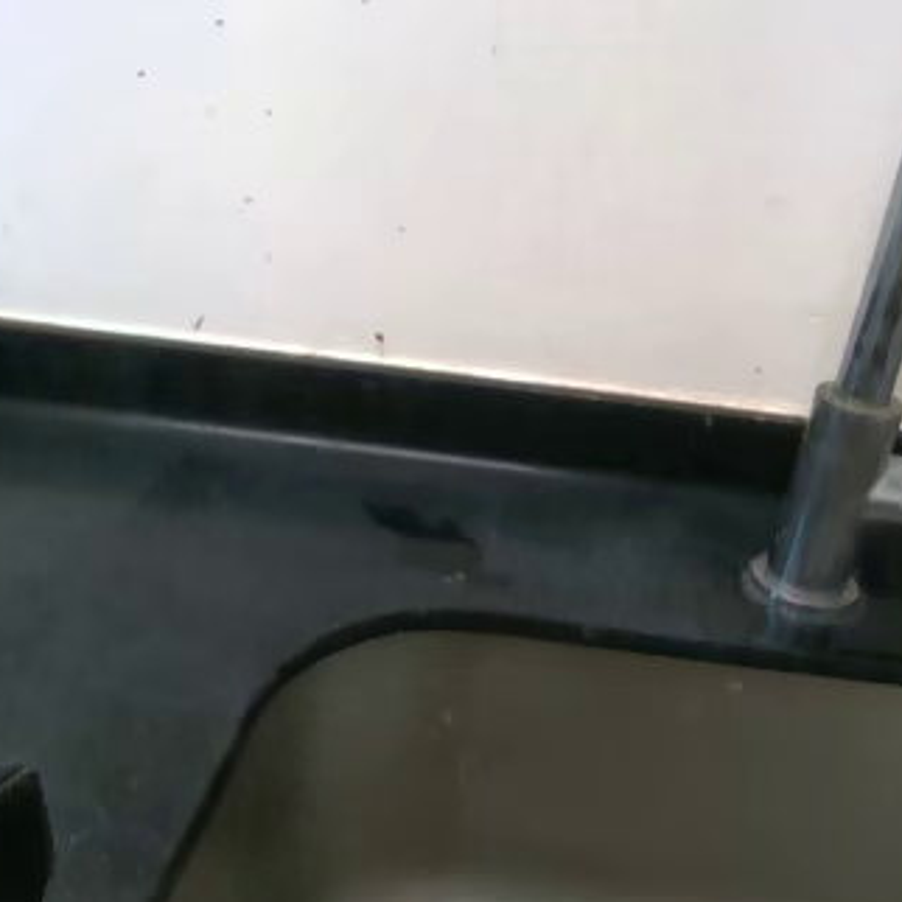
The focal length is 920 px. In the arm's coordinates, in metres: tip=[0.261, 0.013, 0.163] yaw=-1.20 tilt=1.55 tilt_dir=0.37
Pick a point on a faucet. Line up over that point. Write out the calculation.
Faucet: pixel (861, 486)
Spot straight below the gripper: below the picture
Error right in the picture ≈ 0.156 m
Error up in the picture ≈ 0.280 m
Picture right, in the arm's axes = (cos(yaw), sin(yaw)) = (cos(-1.20), sin(-1.20)) = (0.362, -0.932)
Picture up, in the arm's axes = (-sin(yaw), cos(yaw)) = (0.932, 0.362)
Move = error right * picture right + error up * picture up = 0.156 * (0.362, -0.932) + 0.280 * (0.932, 0.362) = (0.317, -0.044) m
Target = tip + move = (0.261, 0.013) + (0.317, -0.044) = (0.578, -0.031) m
Distance to move = sqrt(0.317^2 + (-0.044)^2) = 0.320 m
Lined up already (within 0.02 m)? 0.320 >= 0.02, so no
